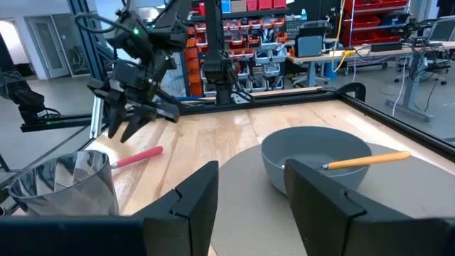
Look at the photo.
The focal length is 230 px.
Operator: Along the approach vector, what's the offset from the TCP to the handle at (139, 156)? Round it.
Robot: 33 cm
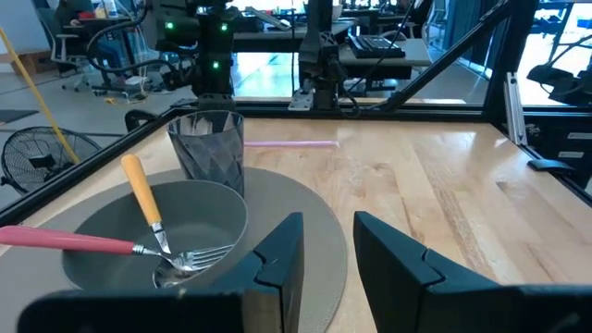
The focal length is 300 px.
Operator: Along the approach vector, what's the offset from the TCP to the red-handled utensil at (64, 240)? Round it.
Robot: 12 cm
